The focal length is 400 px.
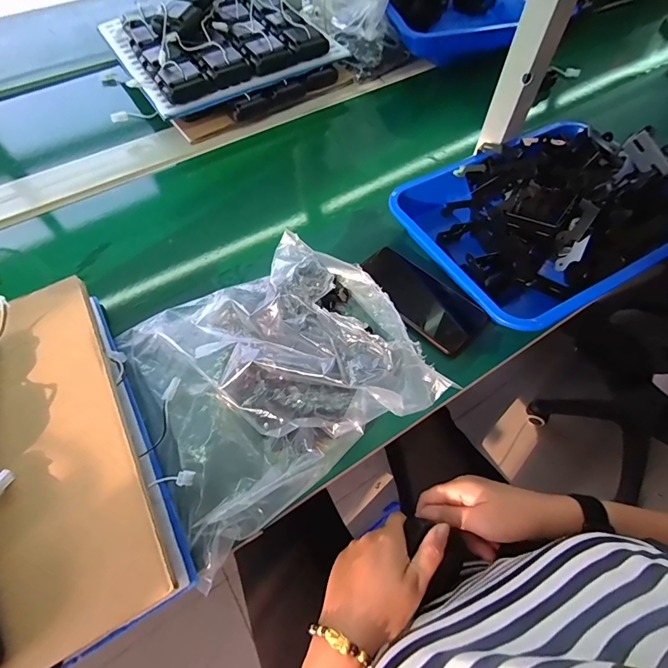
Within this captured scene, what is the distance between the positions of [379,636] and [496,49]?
36.28 inches

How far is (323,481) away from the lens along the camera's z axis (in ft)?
1.278

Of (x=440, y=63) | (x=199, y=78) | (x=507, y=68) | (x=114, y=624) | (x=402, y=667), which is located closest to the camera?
(x=402, y=667)

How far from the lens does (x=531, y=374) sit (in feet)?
4.246

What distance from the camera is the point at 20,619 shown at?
283 mm

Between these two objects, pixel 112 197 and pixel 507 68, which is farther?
pixel 112 197

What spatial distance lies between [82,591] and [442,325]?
443 mm

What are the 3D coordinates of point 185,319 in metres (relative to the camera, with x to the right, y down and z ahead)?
(-0.171, -0.017, 0.459)

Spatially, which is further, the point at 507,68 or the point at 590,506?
the point at 507,68

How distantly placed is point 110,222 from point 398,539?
31.65 inches

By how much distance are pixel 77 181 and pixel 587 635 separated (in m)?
0.854

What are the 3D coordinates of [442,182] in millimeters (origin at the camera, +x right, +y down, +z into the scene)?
(153, -214, 565)

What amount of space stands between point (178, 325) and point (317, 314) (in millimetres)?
171

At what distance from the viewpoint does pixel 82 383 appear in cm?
37.4

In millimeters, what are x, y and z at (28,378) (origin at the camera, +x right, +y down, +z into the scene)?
(-288, 42, 377)

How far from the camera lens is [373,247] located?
1.903ft

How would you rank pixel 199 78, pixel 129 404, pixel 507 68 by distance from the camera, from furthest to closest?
pixel 199 78
pixel 507 68
pixel 129 404

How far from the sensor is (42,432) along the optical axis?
35.0cm

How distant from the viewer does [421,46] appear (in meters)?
0.700

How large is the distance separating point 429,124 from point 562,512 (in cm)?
81.5

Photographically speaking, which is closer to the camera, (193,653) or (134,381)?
(134,381)

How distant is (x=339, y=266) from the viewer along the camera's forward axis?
0.494 metres

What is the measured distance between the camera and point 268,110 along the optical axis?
2.244 feet
